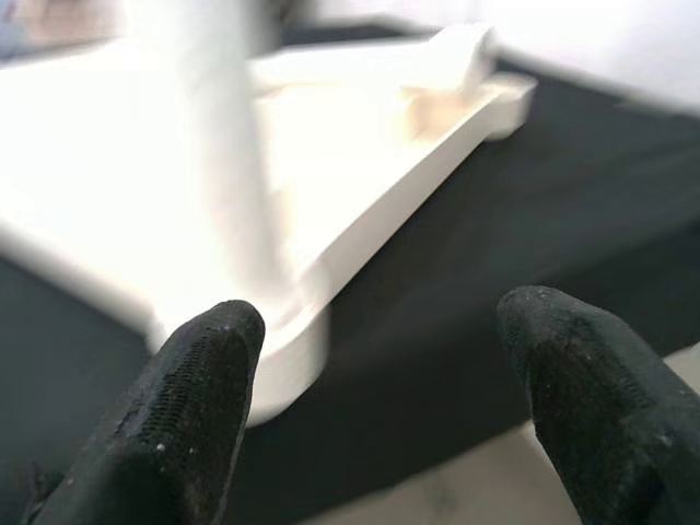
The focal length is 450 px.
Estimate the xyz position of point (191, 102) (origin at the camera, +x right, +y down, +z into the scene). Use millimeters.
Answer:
(-48, -48, 134)

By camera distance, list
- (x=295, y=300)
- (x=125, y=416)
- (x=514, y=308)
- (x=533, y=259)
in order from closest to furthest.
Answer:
(x=125, y=416), (x=514, y=308), (x=295, y=300), (x=533, y=259)

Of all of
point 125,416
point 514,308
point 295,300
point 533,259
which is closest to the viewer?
point 125,416

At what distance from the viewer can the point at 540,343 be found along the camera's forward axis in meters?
0.080

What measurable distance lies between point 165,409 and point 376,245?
207 millimetres

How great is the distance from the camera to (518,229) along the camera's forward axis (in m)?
0.293

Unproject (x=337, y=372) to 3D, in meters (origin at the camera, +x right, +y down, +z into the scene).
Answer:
(-0.007, 0.050, 0.206)

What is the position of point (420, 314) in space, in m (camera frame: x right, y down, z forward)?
(0.035, 0.026, 0.228)

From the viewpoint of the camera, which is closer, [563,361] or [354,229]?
[563,361]

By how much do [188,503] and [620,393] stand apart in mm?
62

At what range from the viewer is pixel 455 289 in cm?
24.2

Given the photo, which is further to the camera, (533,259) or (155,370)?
(533,259)

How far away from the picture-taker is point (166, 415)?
62mm

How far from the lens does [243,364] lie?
0.282ft

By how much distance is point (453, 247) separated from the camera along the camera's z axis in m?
0.273

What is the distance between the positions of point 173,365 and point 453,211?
0.263 meters

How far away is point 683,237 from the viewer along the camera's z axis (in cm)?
28.9

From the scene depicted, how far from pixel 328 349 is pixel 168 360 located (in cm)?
13.9

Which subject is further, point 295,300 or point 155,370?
point 295,300

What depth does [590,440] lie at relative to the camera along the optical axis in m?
0.068

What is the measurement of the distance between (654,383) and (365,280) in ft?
0.610

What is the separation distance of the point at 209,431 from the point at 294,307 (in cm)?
10.9

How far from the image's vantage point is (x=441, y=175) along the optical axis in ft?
1.073
